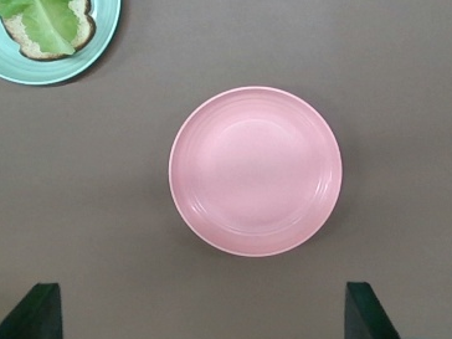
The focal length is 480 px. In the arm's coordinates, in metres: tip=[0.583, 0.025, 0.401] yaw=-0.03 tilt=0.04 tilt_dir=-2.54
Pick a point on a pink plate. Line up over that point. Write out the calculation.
Pink plate: pixel (253, 155)
Going straight down, the gripper lands at: (238, 125)
Offset right in the image ≈ 0.018 m
Offset up in the image ≈ -0.036 m
Image right, in the arm's axes = (cos(yaw), sin(yaw)) = (cos(-0.03), sin(-0.03)) = (1.000, -0.030)
Image up, in the arm's axes = (-sin(yaw), cos(yaw)) = (0.030, 1.000)
Move = offset right × image right + offset up × image up = 0.018 × (1.000, -0.030) + (-0.036) × (0.030, 1.000) = (0.017, -0.037) m
New position = tip + move = (0.583, 0.025) + (0.017, -0.037) = (0.600, -0.012) m
Distance to move = √(0.017² + (-0.037)²) = 0.041 m
Already lined up (within 0.02 m)? 0.041 ≥ 0.02, so no
